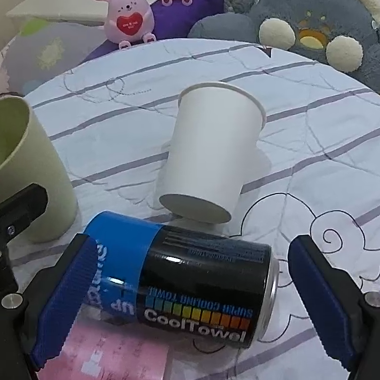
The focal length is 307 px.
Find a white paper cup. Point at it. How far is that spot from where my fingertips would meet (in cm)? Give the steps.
Where the fingertips would meet: pixel (194, 244), depth ≈ 12.9 cm
White paper cup: pixel (212, 153), depth ≈ 20.1 cm
Ahead = object depth - fingertip depth = 20.1 - 12.9 = 7.2 cm
Right of the fingertips ≈ 1.3 cm
Down from the fingertips ≈ -4.1 cm
Straight-line distance = sqrt(ahead^2 + right^2 + down^2) = sqrt(7.2^2 + 1.3^2 + (-4.1)^2) = 8.4 cm
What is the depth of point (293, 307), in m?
0.18
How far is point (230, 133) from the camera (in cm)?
20.7
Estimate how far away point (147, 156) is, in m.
0.27
